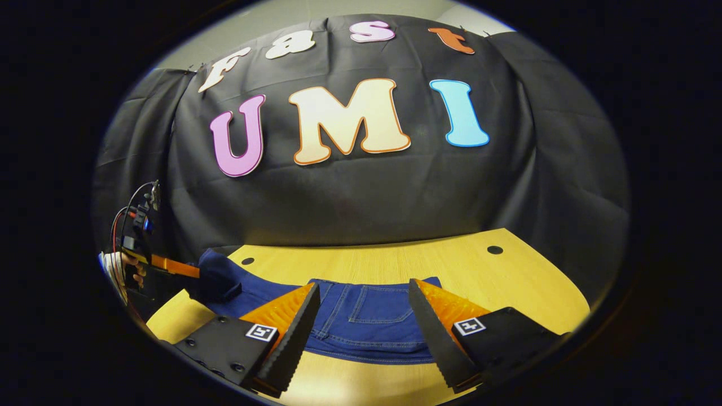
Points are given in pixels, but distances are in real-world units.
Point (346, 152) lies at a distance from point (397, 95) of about 28.8 centimeters.
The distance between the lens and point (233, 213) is 63.8 centimeters.
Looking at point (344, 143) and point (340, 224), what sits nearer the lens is point (344, 143).
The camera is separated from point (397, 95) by 48.2 centimeters.
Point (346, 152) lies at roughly 53.4 centimeters from the camera.
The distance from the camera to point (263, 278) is 47.7 centimeters.
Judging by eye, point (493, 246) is 48.1 centimeters from the camera.
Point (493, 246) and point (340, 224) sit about 55.1 centimeters from each other.
